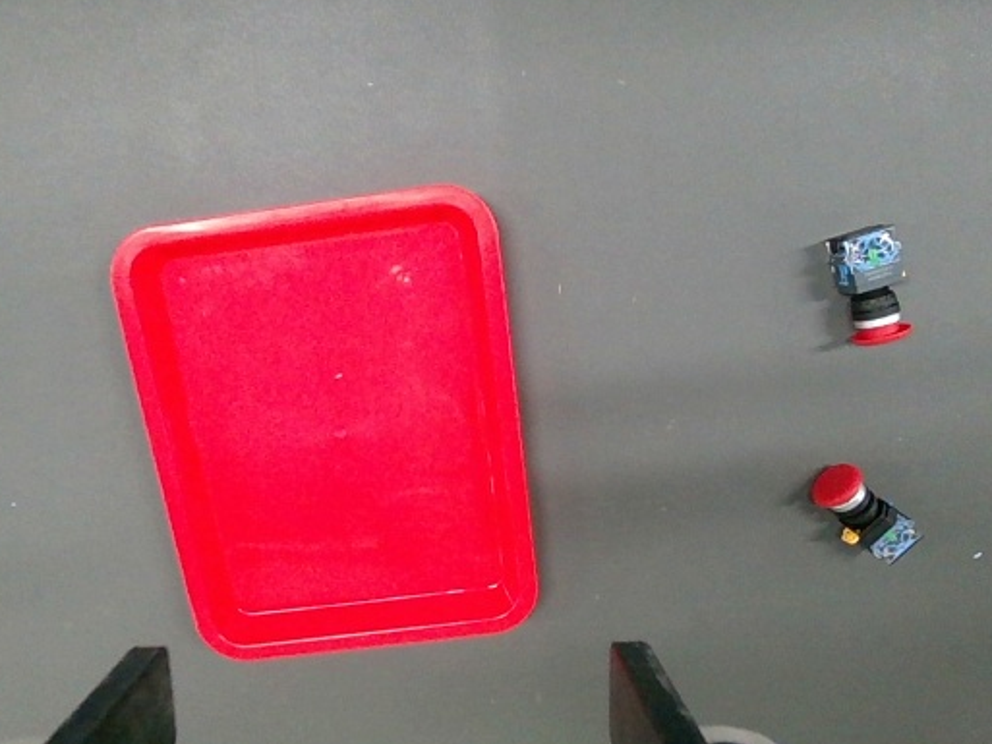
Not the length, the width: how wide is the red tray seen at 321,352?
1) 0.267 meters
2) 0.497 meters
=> 1)
